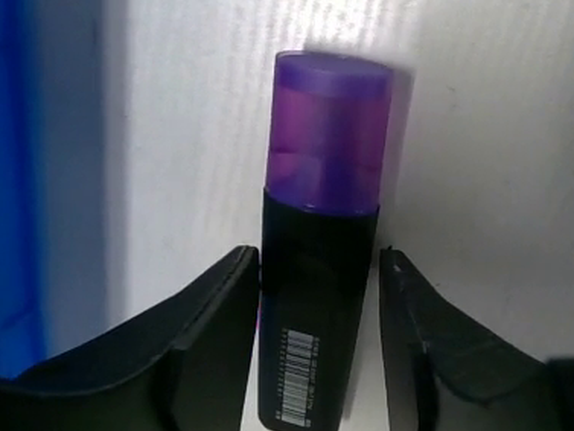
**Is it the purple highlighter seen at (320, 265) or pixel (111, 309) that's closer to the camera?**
purple highlighter seen at (320, 265)

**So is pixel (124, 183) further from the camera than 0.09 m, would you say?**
Yes

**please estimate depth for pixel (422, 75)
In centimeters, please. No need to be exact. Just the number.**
13

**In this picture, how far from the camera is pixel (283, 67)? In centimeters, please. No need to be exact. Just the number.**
13

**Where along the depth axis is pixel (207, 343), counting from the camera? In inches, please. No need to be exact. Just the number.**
4

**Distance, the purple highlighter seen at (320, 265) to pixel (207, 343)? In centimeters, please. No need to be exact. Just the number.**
5

